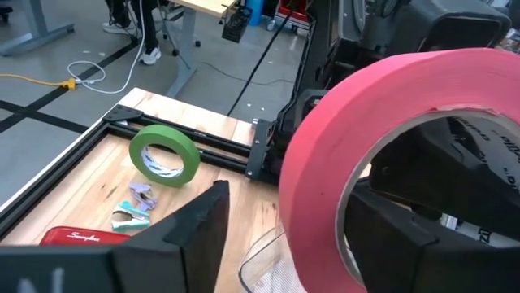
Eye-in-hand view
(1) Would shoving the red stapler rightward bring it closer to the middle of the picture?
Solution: yes
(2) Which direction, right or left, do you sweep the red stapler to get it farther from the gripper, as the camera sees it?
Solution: left
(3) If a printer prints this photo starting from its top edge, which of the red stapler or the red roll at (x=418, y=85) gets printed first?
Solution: the red roll
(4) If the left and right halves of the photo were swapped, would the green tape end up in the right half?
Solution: yes
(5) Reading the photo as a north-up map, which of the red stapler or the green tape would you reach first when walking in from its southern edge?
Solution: the red stapler
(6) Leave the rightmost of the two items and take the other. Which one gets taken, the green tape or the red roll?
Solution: the green tape
